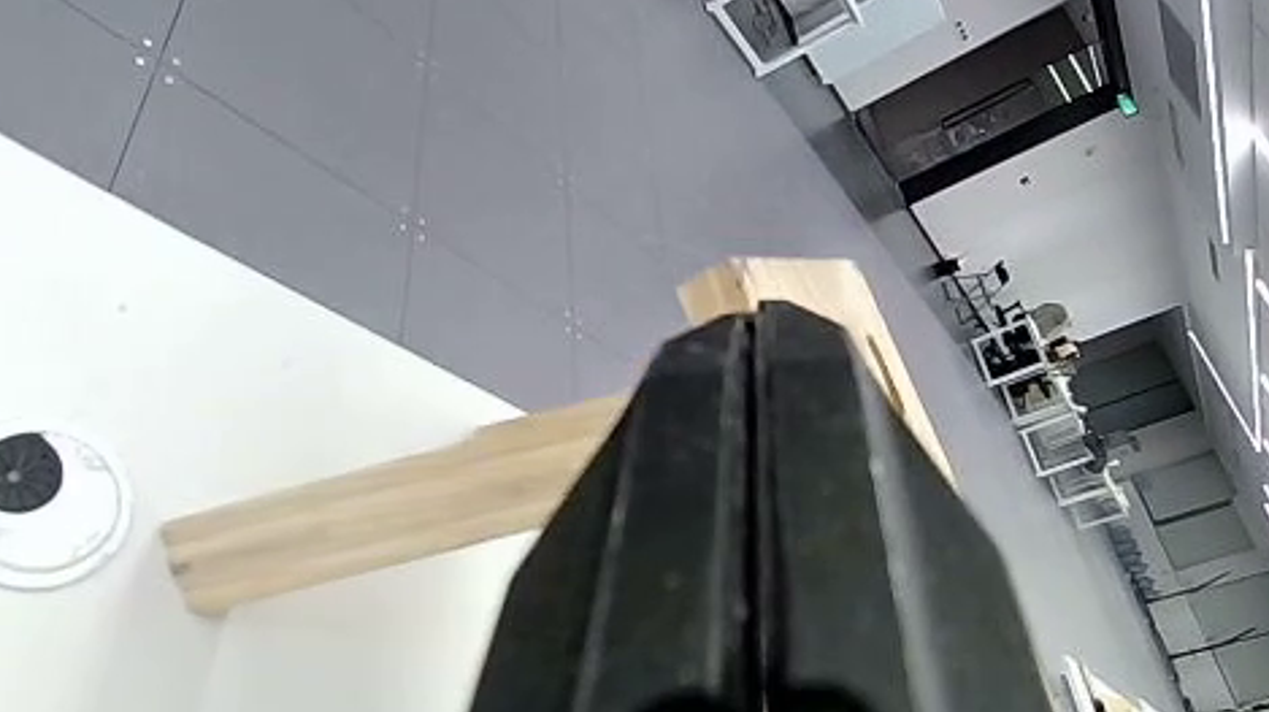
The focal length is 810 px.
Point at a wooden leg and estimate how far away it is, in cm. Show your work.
Pixel: (366, 529)
Opposite edges: (392, 460), (418, 557)
Span in the image = √((418 - 392)² + (557 - 460)²) = 100 px
True span ≈ 4.1 cm
Depth = focal length × true span / span in the image = 810 × 4.1 / 100 = 33.2 cm
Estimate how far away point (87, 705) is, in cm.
28.1
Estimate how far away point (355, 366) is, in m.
0.448
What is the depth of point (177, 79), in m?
1.233
